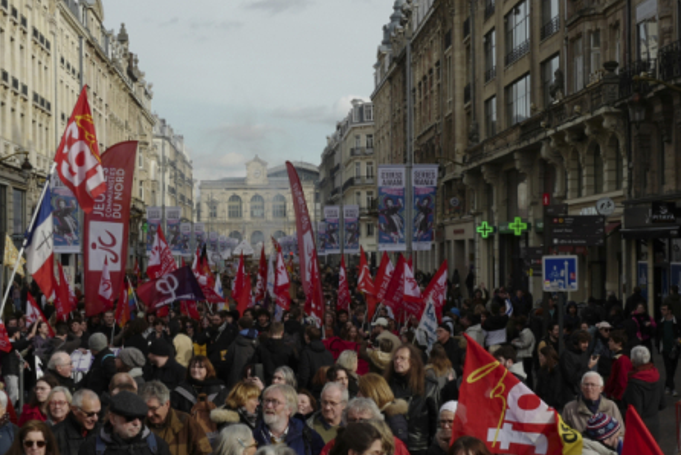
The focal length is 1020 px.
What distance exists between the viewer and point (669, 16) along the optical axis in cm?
2809

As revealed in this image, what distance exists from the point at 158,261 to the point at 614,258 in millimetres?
16089

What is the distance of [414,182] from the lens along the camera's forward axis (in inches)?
1116

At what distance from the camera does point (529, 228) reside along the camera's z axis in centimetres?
4062

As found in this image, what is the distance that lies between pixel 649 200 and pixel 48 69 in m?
39.7

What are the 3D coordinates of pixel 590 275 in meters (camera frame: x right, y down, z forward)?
(8.23, 1.62, 34.73)

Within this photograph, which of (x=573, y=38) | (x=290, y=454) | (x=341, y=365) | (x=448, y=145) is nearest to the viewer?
(x=290, y=454)

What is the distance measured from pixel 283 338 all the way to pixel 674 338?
27.9 feet

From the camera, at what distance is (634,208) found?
28.8 metres

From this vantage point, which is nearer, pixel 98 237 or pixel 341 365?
pixel 341 365

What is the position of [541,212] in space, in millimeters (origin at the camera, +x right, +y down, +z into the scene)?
(7612, -529, 39895)

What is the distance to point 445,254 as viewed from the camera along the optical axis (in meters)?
58.2

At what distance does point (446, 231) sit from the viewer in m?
58.0

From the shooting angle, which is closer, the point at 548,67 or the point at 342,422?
the point at 342,422

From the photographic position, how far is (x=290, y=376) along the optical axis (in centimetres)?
940

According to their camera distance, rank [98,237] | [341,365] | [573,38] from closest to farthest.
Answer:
[341,365] → [98,237] → [573,38]

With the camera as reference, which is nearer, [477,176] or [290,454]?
[290,454]

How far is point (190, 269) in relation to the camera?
16395mm

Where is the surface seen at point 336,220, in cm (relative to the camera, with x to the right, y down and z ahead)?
(-19, -31, 4759)

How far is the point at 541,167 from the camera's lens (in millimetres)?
40649

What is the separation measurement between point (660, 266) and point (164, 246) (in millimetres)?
14729

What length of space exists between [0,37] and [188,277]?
34.5 meters

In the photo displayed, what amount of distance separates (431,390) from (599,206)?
18.6 meters
